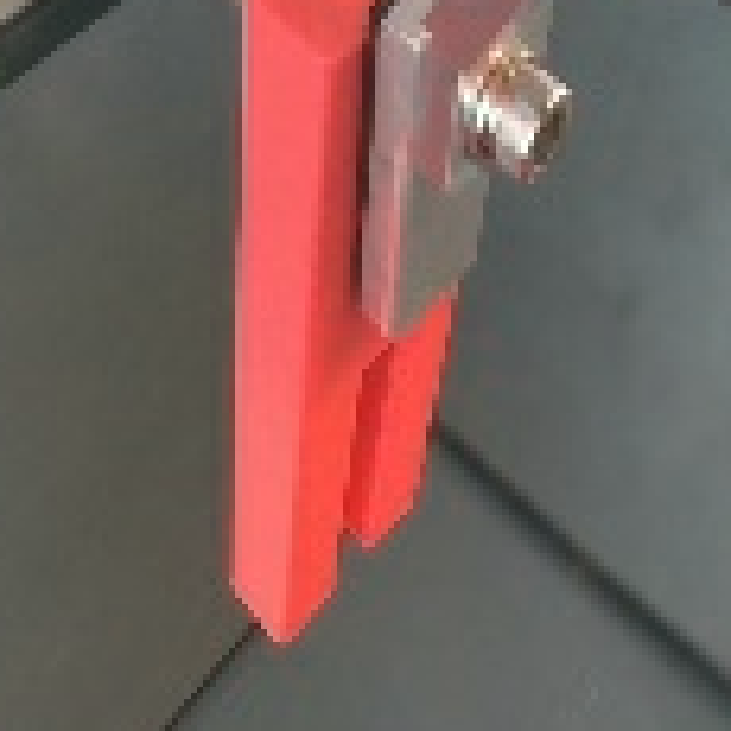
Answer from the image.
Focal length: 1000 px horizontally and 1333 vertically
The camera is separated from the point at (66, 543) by 40.4 cm.
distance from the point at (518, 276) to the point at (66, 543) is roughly 24.1 cm
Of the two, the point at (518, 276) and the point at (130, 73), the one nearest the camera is the point at (130, 73).
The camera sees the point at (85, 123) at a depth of 41.3 cm.
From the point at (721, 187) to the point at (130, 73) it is 26.8 cm.
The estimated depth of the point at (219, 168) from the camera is 45.1 cm.
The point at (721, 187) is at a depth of 46.8 cm.
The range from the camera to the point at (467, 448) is 51.4 cm.
